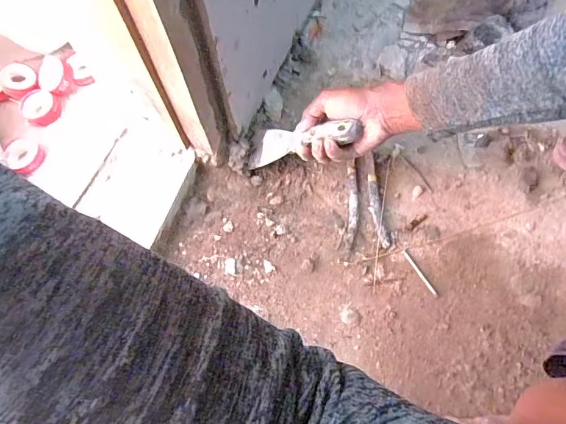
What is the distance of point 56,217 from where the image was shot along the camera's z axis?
11.6 cm

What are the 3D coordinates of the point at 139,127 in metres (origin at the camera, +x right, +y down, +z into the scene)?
(-0.215, -0.126, 0.618)

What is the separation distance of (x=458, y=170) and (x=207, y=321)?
1.932ft

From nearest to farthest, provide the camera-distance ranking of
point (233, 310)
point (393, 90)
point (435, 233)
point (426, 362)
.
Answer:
point (233, 310) < point (393, 90) < point (426, 362) < point (435, 233)

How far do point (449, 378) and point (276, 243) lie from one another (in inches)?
11.28

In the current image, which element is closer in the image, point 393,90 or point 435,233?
point 393,90

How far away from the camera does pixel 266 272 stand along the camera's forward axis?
0.58 m

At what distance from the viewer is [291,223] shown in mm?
613

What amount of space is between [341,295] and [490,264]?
213 mm

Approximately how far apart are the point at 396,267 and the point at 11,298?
53.3 centimetres

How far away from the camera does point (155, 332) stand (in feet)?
0.39

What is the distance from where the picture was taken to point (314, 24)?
0.74m

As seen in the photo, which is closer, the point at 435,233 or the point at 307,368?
the point at 307,368

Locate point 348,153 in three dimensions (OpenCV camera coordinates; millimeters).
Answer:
(84, -74, 527)

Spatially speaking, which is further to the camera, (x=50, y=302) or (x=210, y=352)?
(x=210, y=352)

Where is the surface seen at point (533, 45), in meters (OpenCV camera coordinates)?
(0.224, -0.148, 0.369)

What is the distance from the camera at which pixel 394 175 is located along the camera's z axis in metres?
0.64

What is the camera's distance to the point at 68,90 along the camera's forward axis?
2.135 feet

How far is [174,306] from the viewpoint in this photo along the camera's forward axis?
132 millimetres

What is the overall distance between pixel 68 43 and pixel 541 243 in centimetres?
77.7

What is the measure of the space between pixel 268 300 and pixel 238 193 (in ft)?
0.57

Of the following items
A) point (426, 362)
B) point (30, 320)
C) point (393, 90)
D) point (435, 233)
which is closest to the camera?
point (30, 320)

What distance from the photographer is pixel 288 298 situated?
56.6 cm
